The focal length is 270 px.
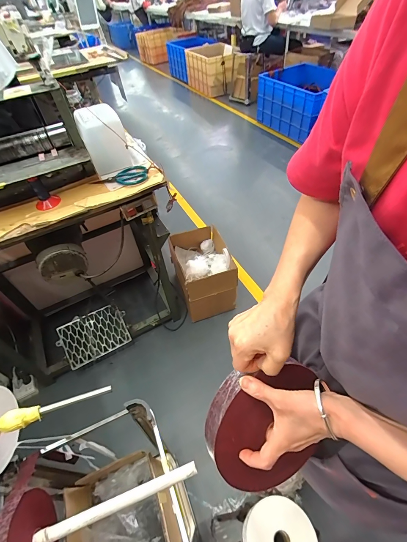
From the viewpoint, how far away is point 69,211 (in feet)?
2.407

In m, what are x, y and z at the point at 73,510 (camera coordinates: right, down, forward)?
(-0.354, 0.653, 0.725)

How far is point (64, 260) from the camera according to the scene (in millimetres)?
826

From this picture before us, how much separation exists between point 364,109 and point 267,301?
0.213m

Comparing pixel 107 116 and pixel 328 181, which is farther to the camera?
pixel 107 116

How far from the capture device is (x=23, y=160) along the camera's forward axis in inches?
30.21

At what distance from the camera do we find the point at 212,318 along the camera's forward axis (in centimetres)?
142.5

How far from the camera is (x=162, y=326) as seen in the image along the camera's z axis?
4.609 ft

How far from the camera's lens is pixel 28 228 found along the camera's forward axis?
27.99 inches

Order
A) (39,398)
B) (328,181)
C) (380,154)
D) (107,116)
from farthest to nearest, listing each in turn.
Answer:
(39,398) → (107,116) → (328,181) → (380,154)

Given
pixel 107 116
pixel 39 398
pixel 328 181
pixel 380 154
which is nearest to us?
pixel 380 154

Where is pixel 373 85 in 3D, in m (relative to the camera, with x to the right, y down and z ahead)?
(0.117, -0.128, 0.183)

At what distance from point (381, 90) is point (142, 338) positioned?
4.416ft

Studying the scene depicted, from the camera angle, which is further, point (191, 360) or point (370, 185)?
point (191, 360)

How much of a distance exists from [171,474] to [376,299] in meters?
0.602

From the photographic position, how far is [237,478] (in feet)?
1.113

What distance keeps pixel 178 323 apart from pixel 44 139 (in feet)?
3.215

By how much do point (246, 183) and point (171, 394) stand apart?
1892 mm

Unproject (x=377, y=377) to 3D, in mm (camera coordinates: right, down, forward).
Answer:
(144, 88, 220)

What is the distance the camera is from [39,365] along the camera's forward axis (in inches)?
48.50

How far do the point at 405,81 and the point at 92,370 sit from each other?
1447 mm

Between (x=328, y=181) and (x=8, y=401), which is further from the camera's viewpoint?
(x=8, y=401)

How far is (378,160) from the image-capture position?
0.191 m
